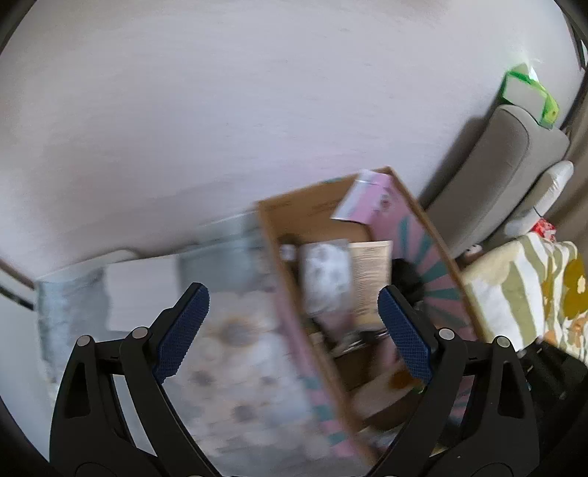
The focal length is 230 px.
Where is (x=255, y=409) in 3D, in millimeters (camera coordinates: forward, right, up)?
(219, -46, -214)

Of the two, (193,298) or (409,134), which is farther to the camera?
(409,134)

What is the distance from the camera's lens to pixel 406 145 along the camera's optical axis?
28.8 cm

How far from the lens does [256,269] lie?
312mm

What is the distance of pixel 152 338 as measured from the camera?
0.07 m

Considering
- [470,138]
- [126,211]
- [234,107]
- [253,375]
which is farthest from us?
[470,138]

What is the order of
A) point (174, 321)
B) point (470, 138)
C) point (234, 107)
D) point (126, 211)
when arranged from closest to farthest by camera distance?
1. point (174, 321)
2. point (234, 107)
3. point (126, 211)
4. point (470, 138)

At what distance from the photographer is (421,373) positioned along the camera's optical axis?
63 millimetres

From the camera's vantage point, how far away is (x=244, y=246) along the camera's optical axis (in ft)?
1.05

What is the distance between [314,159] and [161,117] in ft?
0.57

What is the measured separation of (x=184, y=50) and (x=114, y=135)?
0.296 feet

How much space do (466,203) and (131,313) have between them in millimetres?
578

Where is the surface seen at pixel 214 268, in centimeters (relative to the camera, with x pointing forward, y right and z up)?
(30.8, -11.3, -4.3)

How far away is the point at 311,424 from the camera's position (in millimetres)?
210

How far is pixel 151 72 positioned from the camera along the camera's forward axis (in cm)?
10.5

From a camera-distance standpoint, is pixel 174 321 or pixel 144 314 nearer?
pixel 174 321

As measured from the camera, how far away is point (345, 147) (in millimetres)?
253

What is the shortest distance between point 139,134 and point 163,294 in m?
0.22

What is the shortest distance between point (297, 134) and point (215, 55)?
117mm

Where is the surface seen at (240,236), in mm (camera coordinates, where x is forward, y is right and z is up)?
(315, -75, 2)

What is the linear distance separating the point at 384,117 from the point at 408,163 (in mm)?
128

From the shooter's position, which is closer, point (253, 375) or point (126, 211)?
point (126, 211)

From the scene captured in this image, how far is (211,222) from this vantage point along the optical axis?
0.904ft
